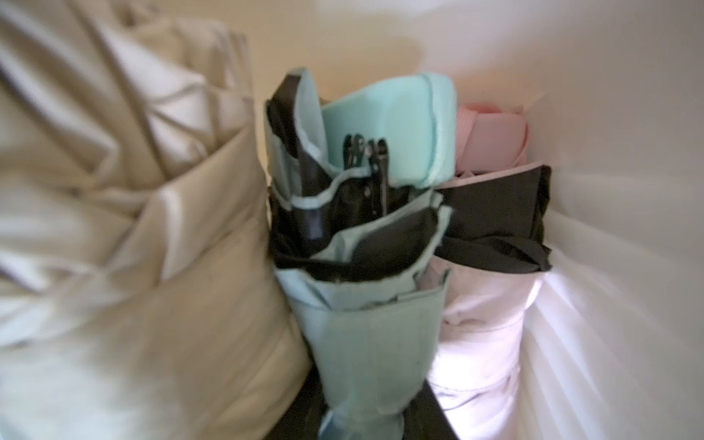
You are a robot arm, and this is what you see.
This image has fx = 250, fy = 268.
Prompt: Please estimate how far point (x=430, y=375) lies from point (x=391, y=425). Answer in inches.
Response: ~1.8 in

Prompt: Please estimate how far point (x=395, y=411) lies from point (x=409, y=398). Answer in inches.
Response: ~0.2 in

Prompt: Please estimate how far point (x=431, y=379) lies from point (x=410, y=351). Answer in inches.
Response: ~2.2 in

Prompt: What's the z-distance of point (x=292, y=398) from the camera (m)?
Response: ~0.068 m

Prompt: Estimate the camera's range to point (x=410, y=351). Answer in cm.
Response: ~6.3 cm

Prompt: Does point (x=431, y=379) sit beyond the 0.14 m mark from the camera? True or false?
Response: false

